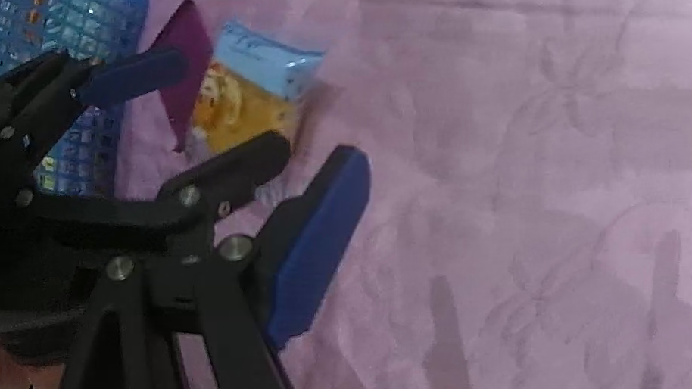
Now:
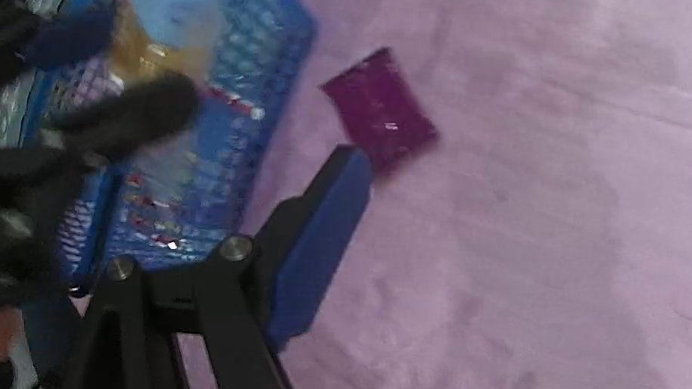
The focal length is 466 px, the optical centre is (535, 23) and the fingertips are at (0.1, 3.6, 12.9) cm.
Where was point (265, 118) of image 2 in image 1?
[107, 110]
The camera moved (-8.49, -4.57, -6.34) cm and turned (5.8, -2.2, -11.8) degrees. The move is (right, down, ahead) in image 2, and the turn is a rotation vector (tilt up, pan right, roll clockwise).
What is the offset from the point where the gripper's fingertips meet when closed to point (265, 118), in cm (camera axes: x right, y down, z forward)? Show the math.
In image 1: (107, 110)
Lens distortion: too large to triangulate
Estimated depth ≈ 27.1 cm
Right of the camera ≈ -18.3 cm
Down from the camera ≈ 6.4 cm
From the fingertips = (right, down, depth) − fingertips = (-18.3, 6.4, 27.1) − (0.1, 3.6, 12.9) = (-18.4, 2.8, 14.2) cm
Is that point where the fingertips would close? no
